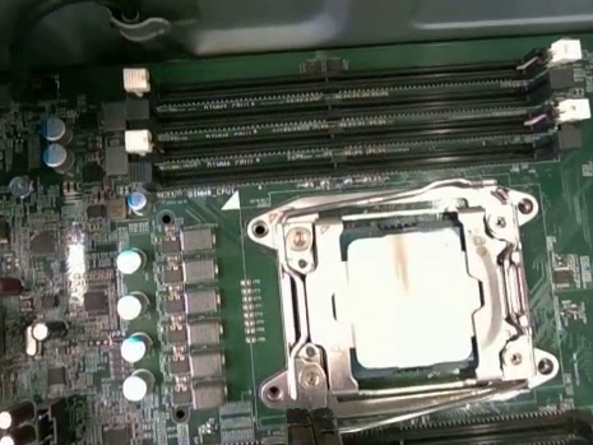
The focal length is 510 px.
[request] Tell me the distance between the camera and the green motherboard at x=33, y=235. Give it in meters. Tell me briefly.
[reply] Close to 0.170 m.
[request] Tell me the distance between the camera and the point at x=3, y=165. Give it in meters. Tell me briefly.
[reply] Close to 0.172 m.
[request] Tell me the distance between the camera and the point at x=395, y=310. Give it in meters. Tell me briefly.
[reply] Close to 0.168 m.
